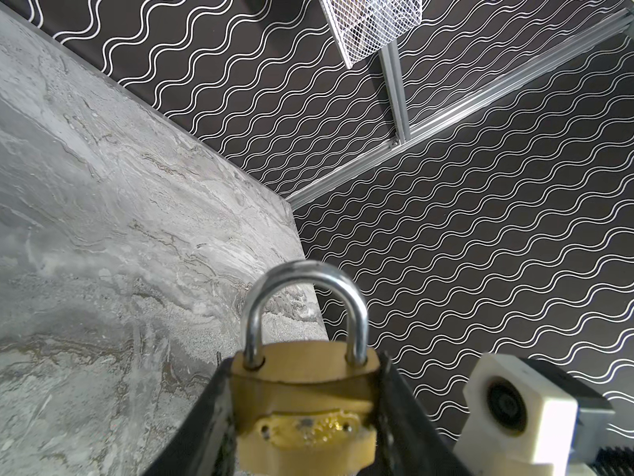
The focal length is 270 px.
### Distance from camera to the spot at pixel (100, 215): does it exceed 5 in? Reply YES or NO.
YES.

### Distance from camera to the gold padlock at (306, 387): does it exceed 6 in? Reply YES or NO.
NO.

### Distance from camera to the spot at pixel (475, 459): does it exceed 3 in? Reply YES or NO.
YES.

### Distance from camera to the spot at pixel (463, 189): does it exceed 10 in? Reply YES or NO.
YES.

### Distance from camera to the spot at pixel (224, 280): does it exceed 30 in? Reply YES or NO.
NO.

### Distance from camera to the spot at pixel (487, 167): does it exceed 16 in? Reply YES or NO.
YES.

